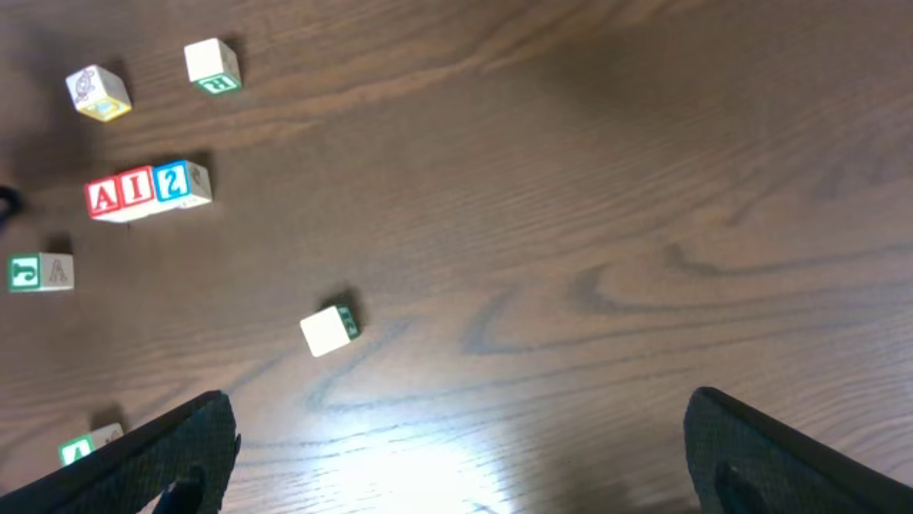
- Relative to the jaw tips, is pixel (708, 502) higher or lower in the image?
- In the image, pixel (708, 502) appears lower than the jaw tips.
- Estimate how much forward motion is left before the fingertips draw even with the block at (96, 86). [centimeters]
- 33.0 cm ahead.
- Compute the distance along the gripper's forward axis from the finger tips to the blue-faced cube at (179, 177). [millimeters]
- Approximately 288 mm.
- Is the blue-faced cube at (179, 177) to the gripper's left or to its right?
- Left.
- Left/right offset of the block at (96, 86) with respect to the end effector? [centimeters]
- 29.8 cm to the left, roughly.
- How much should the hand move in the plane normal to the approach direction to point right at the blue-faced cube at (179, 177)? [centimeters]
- Shift 22.1 cm to the left and 2.6 cm down.
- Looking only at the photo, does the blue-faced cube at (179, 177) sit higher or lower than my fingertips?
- In the photo, the blue-faced cube at (179, 177) appears higher than the fingertips.
